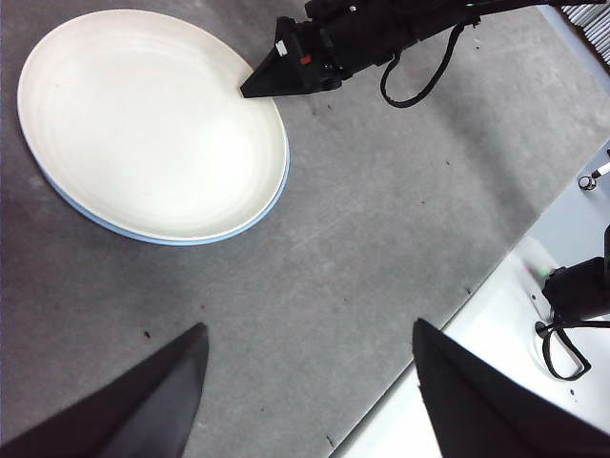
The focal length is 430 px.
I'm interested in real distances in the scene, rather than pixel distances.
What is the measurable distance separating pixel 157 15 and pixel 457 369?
15.91 inches

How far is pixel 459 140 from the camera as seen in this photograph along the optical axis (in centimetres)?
55.9

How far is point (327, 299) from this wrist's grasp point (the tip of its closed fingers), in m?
0.260

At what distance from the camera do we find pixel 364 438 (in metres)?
0.346

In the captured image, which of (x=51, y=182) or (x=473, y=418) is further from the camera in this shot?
(x=51, y=182)

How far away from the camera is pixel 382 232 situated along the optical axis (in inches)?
17.32

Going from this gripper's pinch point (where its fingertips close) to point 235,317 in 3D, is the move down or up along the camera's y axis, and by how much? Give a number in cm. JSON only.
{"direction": "down", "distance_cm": 3.9}

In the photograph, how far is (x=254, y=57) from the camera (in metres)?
0.455

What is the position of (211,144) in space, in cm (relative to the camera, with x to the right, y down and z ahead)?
(-9.0, -7.6, 38.5)

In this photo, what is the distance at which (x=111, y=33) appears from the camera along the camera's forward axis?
1.204 ft

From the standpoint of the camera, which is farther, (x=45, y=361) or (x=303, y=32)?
(x=303, y=32)

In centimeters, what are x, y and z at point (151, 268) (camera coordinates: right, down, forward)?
(-12.0, 2.9, 32.5)

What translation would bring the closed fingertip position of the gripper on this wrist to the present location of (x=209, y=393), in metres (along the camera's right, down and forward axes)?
(-0.074, 0.087, 0.185)

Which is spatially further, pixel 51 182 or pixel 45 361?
pixel 51 182

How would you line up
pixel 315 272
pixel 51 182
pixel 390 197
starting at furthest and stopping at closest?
pixel 390 197, pixel 315 272, pixel 51 182

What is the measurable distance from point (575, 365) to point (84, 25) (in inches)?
23.31

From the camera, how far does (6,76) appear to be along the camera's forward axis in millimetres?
335

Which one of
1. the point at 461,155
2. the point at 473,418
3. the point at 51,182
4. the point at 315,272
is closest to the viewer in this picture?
the point at 473,418

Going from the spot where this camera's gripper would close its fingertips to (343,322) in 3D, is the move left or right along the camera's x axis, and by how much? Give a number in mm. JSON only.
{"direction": "right", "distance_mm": 27}

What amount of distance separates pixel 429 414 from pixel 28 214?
30.3 cm

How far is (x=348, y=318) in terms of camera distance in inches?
15.07

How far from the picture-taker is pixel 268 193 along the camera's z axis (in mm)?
375

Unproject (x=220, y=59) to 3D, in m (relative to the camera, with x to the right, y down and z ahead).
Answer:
(-0.086, -0.160, 0.410)

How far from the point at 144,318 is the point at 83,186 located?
10.9 centimetres

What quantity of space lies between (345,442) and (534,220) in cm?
38.8

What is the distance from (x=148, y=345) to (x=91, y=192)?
122 mm

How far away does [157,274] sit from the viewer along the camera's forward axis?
32.5 cm
